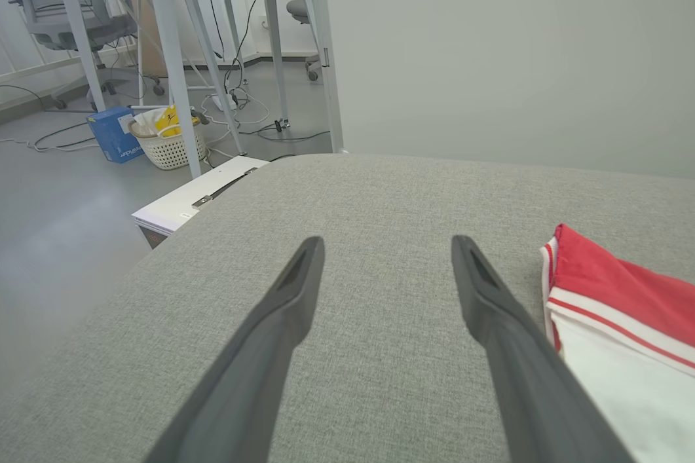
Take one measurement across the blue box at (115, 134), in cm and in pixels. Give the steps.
Actual size ≈ 22.9 cm
Edges: (107, 109), (125, 161)
Size in pixels = √((125 − 107)² + (161 − 109)²) = 55 px
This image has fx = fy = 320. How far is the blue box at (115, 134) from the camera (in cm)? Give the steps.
Distance = focal length × actual size / size in pixels = 320 × 22.9 / 55 = 133.2 cm
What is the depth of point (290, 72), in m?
2.646
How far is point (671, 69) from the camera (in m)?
0.470
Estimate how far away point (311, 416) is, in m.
0.178
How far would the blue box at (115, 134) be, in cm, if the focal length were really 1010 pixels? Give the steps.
Distance = focal length × actual size / size in pixels = 1010 × 22.9 / 55 = 420.5 cm
